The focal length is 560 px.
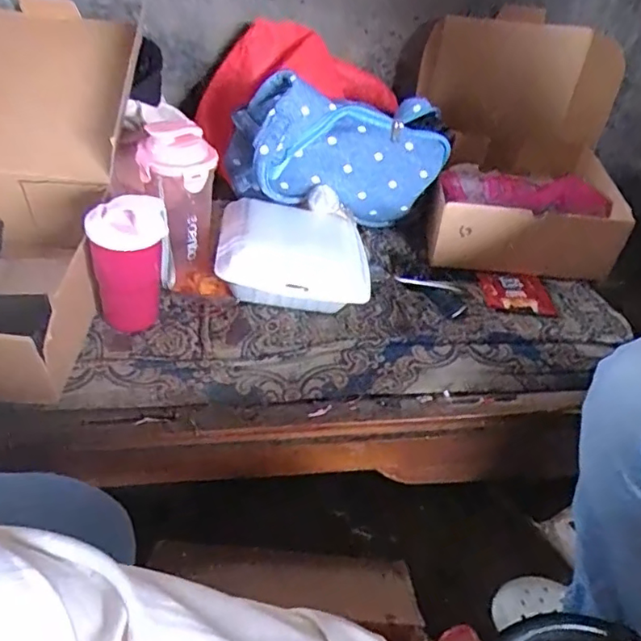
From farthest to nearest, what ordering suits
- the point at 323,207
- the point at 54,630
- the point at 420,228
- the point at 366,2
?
the point at 366,2, the point at 420,228, the point at 323,207, the point at 54,630

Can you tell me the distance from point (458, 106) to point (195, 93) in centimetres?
47.2

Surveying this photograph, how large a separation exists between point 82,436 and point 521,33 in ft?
3.03

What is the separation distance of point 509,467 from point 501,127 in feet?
1.99

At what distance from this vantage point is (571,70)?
3.164 ft

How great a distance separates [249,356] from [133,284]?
154mm

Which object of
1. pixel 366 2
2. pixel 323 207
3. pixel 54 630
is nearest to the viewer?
pixel 54 630

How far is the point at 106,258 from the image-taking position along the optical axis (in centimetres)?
58.4

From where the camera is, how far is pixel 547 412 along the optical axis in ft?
2.25

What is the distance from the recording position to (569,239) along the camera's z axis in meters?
0.78

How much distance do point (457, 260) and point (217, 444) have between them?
0.43 m

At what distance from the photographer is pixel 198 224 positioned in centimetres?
68.5

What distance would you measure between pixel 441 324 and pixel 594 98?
568mm

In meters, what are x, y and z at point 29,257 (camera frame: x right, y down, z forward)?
(-0.363, -0.079, 0.702)

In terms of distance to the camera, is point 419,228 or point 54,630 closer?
point 54,630

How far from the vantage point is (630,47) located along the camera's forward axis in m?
1.05

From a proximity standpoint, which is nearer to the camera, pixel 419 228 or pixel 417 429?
pixel 417 429

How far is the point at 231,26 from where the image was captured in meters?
1.06

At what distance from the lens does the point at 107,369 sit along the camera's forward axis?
2.012 ft

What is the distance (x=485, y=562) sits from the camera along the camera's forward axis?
816 mm

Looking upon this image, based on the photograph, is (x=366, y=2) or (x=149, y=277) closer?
(x=149, y=277)

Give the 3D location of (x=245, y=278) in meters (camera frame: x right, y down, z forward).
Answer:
(-0.084, -0.048, 0.637)

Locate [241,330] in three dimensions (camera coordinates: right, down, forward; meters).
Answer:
(-0.092, 0.012, 0.658)
